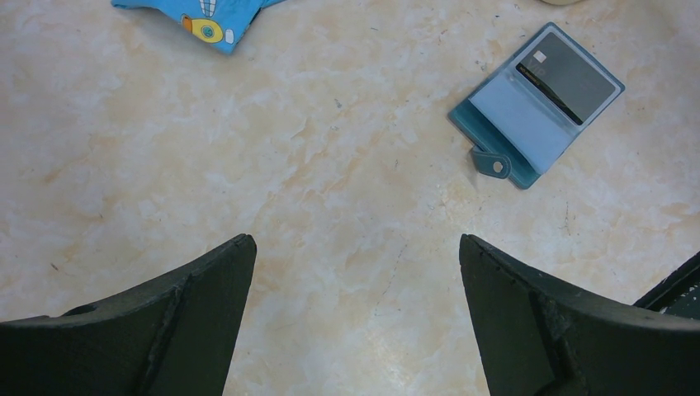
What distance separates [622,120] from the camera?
36.0 centimetres

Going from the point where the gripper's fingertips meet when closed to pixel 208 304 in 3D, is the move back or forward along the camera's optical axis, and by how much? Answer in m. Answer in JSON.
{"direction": "back", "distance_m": 0.046}

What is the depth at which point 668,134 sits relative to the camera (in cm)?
36.0

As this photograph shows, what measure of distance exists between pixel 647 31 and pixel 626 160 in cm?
15.2

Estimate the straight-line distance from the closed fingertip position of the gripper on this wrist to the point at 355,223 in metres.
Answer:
0.178

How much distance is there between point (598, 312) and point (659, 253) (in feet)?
1.182

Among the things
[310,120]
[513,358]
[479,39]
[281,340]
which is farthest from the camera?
[479,39]

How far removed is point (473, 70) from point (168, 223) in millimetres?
329

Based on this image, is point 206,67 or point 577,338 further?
point 206,67

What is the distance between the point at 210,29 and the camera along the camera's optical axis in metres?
0.326

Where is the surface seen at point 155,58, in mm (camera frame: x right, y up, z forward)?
(-197, 137, 347)

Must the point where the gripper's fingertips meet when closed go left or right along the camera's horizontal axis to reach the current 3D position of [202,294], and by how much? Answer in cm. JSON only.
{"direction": "left", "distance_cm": 4.3}

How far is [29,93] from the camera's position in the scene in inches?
13.18

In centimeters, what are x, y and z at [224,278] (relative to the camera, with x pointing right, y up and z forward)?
(-4.2, -2.6, 11.5)

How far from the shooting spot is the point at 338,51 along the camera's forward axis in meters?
0.358

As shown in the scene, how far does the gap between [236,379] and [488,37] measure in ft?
1.334

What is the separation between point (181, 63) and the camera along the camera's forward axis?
0.348 meters

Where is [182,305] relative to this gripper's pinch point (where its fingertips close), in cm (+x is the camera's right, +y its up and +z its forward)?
(-4.3, -0.7, -6.2)

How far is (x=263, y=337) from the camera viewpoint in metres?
0.305

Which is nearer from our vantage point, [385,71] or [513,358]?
[513,358]

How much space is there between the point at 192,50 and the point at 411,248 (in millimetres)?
288

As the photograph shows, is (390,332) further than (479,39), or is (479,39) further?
(479,39)

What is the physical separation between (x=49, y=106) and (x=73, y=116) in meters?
0.025

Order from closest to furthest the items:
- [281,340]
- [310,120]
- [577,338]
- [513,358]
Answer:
[577,338], [513,358], [281,340], [310,120]

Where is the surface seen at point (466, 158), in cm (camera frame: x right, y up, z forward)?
(10.7, 3.8, 34.4)

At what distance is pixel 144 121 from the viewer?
33.5 centimetres

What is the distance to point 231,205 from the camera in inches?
12.78
